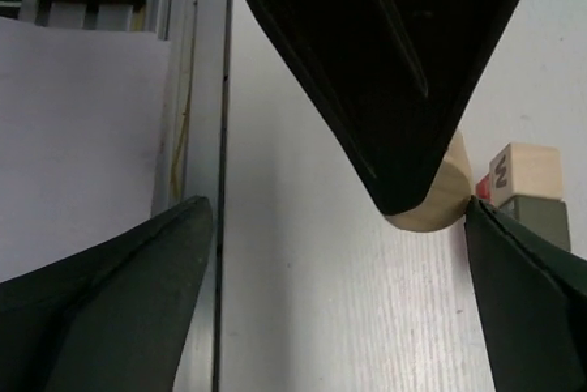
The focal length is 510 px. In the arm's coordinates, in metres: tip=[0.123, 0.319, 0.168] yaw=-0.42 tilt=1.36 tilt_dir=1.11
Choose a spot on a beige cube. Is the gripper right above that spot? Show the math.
Beige cube: at (525, 169)
Spot straight below the gripper: (301, 307)
Gap right in the image: about 0.112 m
Gap up in the image: about 0.064 m
Image right, in the arm's axes = (cos(yaw), sin(yaw)) = (cos(-0.42), sin(-0.42)) = (0.913, -0.408)
Image up, in the arm's axes = (-sin(yaw), cos(yaw)) = (0.408, 0.913)
Move = gap right * image right + gap up * image up = 0.112 * (0.913, -0.408) + 0.064 * (0.408, 0.913) = (0.128, 0.013) m
New position = tip + move = (0.123, 0.319) + (0.128, 0.013) = (0.251, 0.332) m
Distance to move = sqrt(0.128^2 + 0.013^2) = 0.129 m
Lined up (within 0.02 m)? 0.129 >= 0.02, so no
